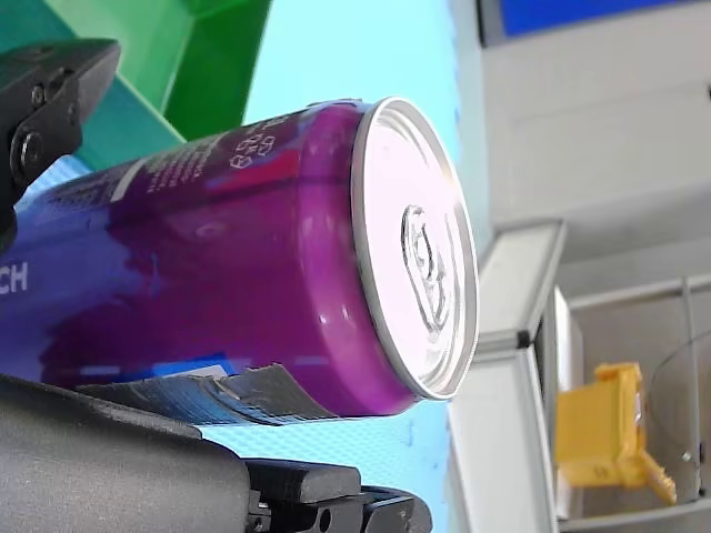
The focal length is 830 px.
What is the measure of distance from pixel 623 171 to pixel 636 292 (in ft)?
0.793

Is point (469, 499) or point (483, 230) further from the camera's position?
point (483, 230)

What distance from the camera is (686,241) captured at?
154.8cm

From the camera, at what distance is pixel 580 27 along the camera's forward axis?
1.619 meters

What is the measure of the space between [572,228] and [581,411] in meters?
0.412

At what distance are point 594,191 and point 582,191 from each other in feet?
0.085

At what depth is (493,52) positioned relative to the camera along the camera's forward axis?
169.4cm

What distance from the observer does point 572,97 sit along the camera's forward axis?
1585 millimetres

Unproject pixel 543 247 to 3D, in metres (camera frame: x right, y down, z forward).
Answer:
(0.413, 0.030, 1.475)

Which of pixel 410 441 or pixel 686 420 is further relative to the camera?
pixel 686 420

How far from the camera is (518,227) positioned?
156.3 cm

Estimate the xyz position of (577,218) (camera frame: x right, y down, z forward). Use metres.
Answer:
(0.500, -0.026, 1.530)

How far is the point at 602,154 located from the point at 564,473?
0.636 m

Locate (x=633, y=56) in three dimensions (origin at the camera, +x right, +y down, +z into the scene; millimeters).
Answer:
(659, -375, 1553)

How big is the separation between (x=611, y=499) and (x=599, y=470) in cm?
15.0

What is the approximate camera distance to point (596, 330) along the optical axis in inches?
59.44

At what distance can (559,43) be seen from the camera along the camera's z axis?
1631mm

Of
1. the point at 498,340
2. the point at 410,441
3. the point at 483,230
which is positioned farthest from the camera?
the point at 483,230

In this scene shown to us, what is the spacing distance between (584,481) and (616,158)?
2.099 feet

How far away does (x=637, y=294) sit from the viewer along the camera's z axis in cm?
144.9

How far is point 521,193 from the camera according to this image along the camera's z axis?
5.180 feet

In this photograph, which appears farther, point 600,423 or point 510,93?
point 510,93

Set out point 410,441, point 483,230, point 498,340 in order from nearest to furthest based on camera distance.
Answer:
point 410,441
point 498,340
point 483,230
